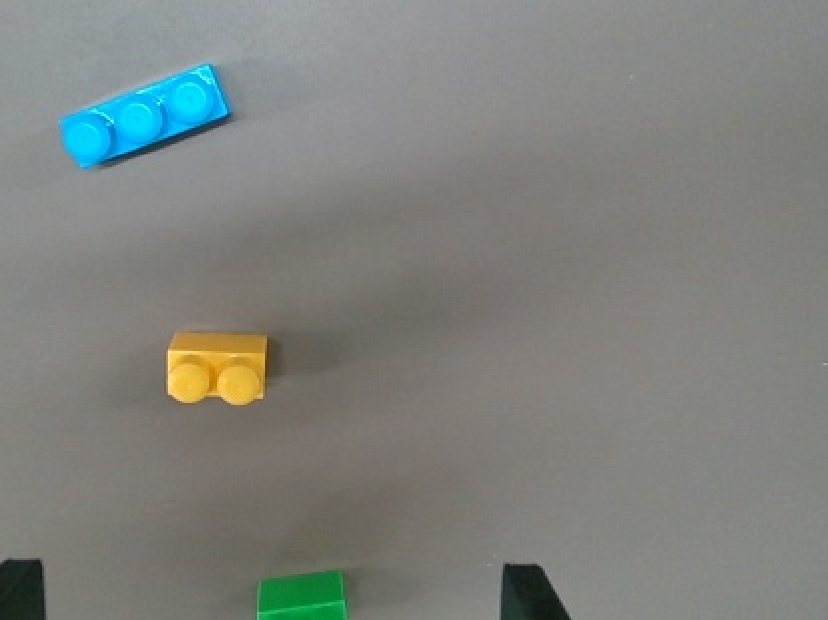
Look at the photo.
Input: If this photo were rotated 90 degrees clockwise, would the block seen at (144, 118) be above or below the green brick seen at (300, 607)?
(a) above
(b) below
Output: (a)
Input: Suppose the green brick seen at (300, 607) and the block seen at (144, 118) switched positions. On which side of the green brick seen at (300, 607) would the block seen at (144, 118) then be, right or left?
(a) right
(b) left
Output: (a)
